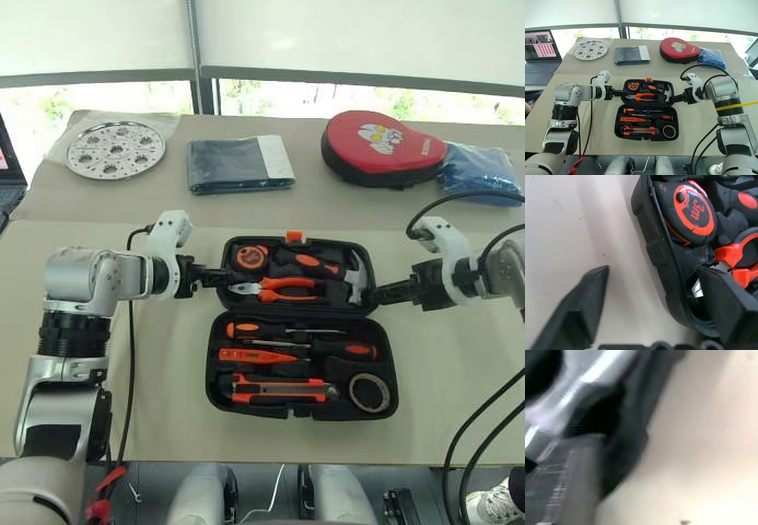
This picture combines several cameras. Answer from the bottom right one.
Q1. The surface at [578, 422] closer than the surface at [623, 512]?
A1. yep

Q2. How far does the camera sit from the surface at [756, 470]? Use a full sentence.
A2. From where the picture was taken, the surface at [756, 470] is about 12.2 centimeters away.

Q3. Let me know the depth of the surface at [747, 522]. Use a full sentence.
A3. The photo places the surface at [747, 522] at a depth of 12.5 centimeters.

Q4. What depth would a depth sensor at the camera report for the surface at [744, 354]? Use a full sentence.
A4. The distance from the camera to the surface at [744, 354] is 11.9 centimeters.

